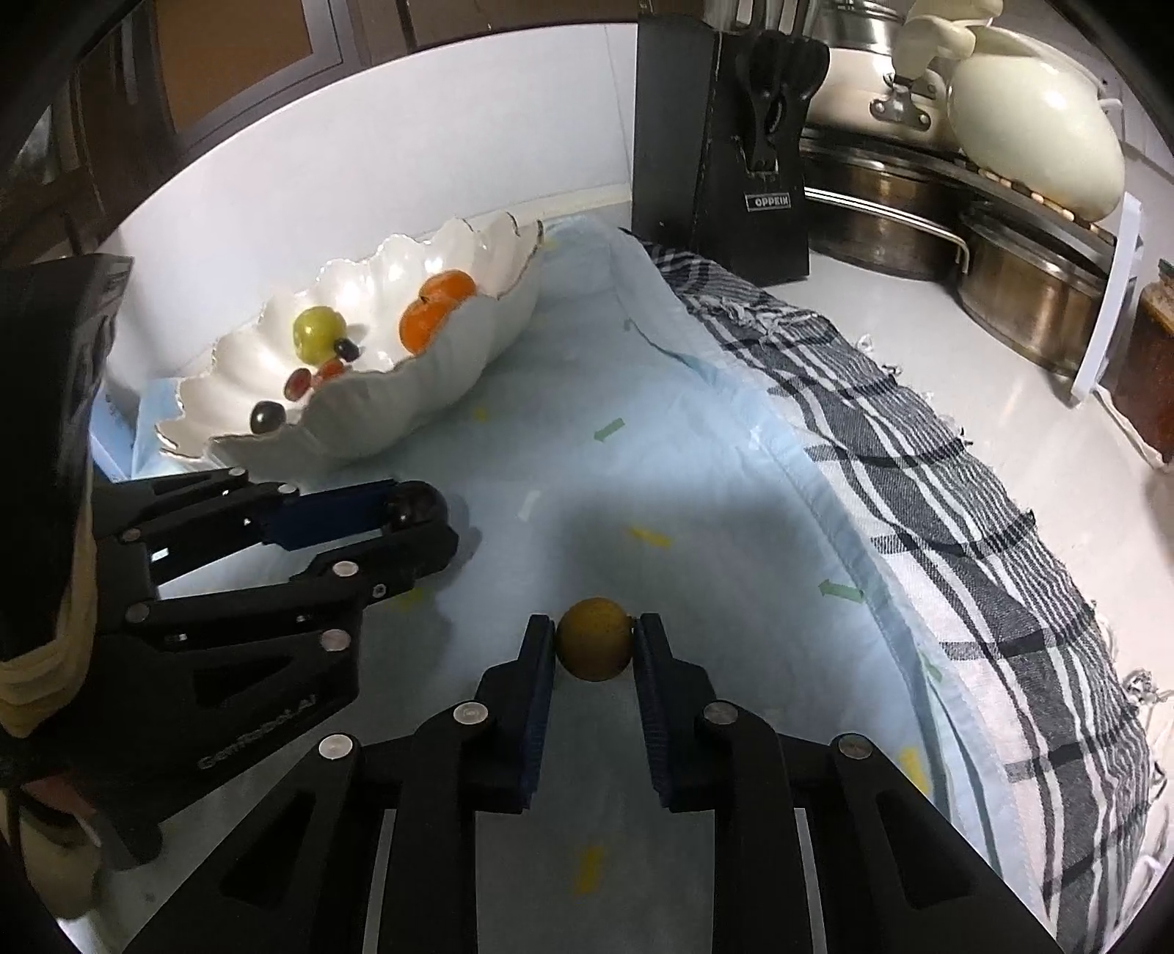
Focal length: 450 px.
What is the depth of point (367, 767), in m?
0.065
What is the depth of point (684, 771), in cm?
6.8
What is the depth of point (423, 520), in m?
0.151
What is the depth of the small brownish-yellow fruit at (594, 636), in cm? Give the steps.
Physical size ≈ 2.4 cm
Opposite edges: (594, 596), (594, 682)
Apparent size = 682 − 596 = 86 px
Depth = focal length × physical size ÷ apparent size = 450 × 2.4 ÷ 86 = 12.6 cm
